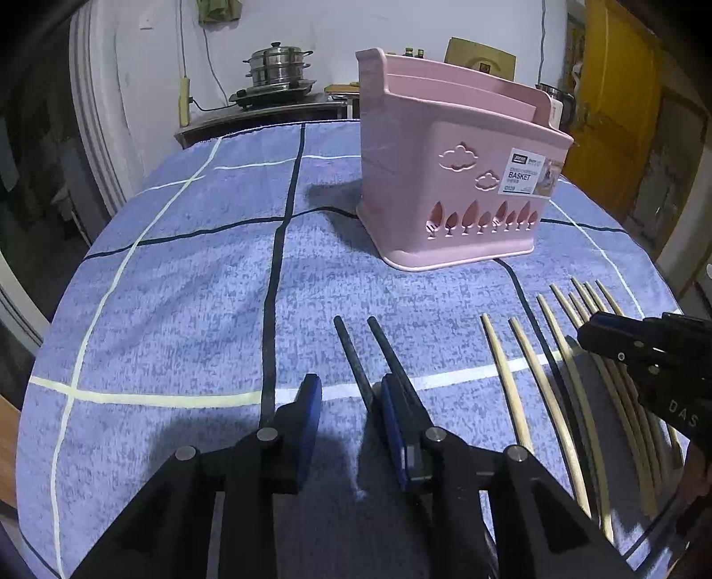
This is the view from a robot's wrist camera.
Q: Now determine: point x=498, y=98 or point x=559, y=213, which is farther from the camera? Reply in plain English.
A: The more distant is point x=559, y=213.
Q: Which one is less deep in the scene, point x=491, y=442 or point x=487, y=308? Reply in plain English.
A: Point x=491, y=442, by the look of it.
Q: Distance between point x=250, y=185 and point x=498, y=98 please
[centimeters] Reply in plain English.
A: ~25.3 centimetres
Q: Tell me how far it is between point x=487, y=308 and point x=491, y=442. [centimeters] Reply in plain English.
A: Approximately 8.2 centimetres.
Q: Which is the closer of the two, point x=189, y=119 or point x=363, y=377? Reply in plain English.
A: Looks like point x=363, y=377.
